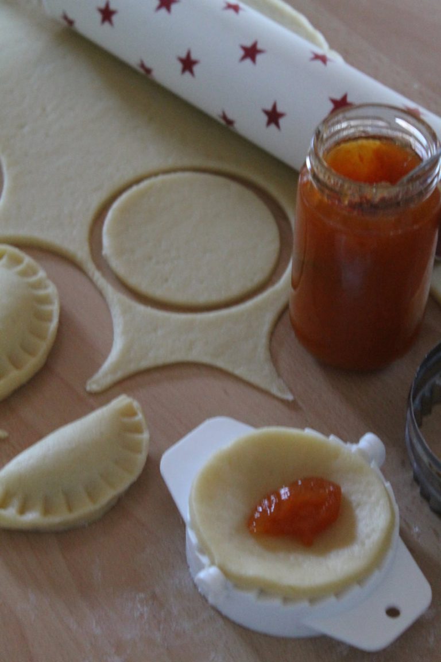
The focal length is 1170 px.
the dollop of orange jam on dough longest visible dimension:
44mm
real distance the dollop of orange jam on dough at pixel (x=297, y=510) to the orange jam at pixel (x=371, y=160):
177mm
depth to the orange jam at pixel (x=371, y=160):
575mm
